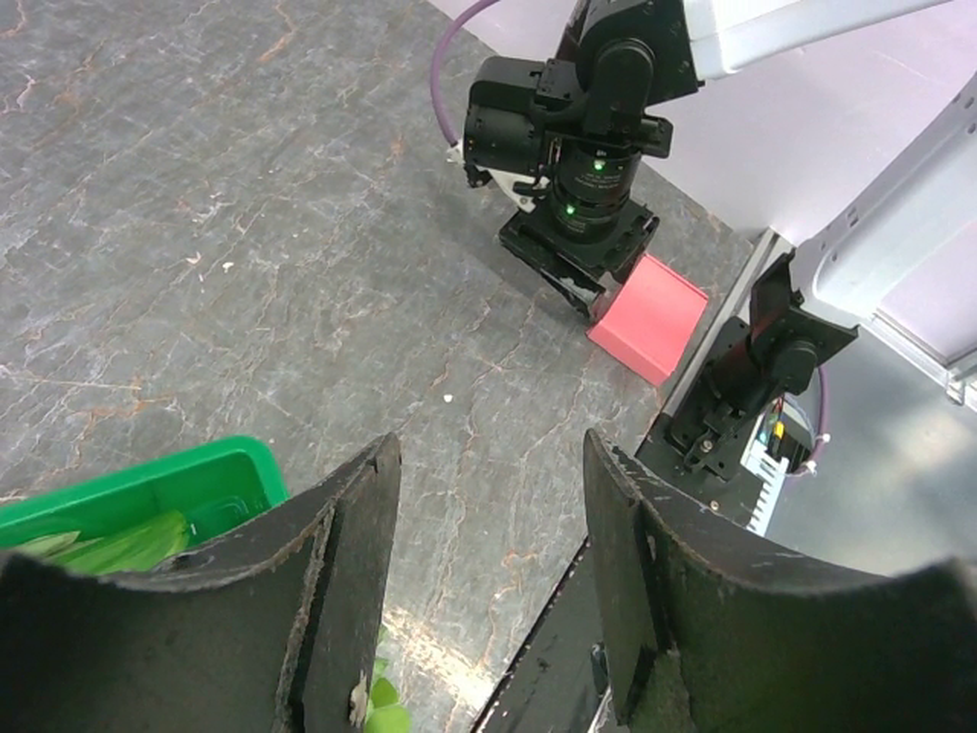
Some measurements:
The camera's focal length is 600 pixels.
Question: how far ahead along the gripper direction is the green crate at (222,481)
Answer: Roughly 9.6 centimetres.

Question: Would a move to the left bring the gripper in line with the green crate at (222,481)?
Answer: yep

